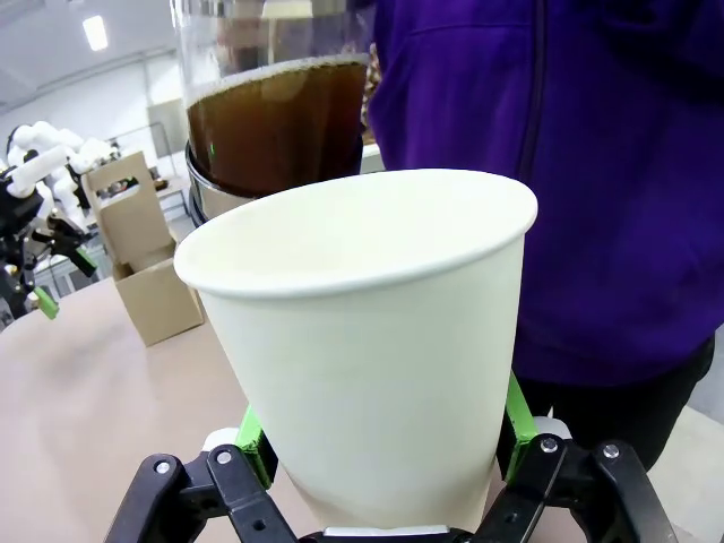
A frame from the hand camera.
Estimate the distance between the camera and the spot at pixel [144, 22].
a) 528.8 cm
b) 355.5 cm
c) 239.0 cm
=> b
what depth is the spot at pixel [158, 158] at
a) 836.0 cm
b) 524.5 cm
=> b
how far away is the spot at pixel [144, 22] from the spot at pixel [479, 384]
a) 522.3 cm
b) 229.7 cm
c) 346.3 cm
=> a
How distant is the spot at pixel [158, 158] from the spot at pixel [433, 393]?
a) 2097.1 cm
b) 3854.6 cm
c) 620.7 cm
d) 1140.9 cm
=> c
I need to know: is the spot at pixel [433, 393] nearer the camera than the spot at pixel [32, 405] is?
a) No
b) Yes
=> b
